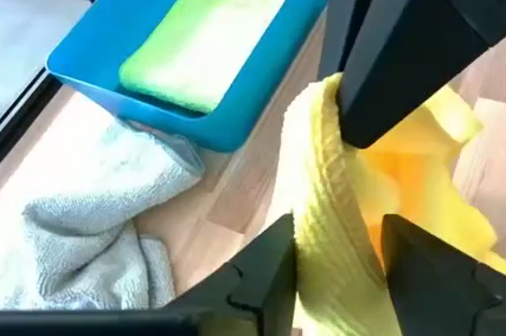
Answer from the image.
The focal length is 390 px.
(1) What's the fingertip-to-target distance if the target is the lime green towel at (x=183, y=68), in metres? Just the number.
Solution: 0.309
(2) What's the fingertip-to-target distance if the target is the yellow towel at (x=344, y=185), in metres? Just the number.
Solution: 0.025
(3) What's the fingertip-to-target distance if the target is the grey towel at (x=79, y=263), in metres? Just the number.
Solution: 0.242
